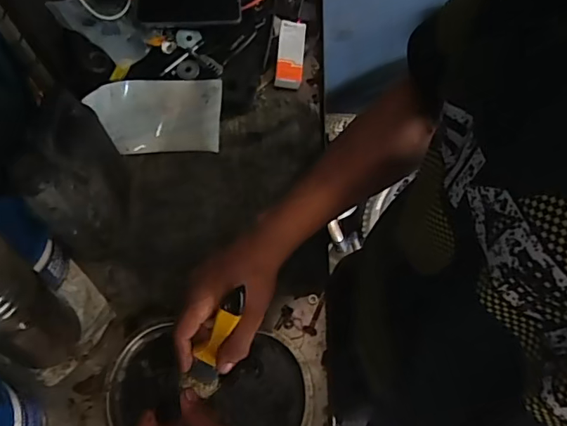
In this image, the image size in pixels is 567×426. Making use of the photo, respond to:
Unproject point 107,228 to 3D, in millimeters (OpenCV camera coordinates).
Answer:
(-202, 18, 548)

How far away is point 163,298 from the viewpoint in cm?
58.5

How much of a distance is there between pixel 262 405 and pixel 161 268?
0.200m

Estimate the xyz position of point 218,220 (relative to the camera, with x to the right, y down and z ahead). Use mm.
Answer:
(-86, 10, 632)

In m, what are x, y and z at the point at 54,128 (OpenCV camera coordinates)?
(-0.232, -0.085, 0.477)

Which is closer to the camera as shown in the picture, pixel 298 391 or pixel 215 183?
pixel 298 391

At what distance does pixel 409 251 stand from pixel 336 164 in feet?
0.435

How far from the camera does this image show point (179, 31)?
68.7cm

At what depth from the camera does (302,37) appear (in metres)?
0.729

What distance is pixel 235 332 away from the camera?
1.548ft

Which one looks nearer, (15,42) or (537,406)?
(537,406)

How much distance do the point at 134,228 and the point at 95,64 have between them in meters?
0.250

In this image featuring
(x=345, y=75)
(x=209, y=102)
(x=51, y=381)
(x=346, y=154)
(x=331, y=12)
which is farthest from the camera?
(x=345, y=75)

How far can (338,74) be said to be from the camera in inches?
45.09

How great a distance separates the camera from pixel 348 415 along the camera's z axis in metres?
0.496

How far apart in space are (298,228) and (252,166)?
0.209m

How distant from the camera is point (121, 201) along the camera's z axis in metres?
0.597

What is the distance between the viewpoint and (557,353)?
255mm

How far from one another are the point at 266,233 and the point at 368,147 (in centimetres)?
13.1

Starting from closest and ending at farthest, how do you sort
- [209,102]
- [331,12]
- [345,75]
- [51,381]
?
[51,381], [209,102], [331,12], [345,75]

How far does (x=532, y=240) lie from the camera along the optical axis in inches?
9.66

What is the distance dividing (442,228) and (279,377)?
1.004 feet
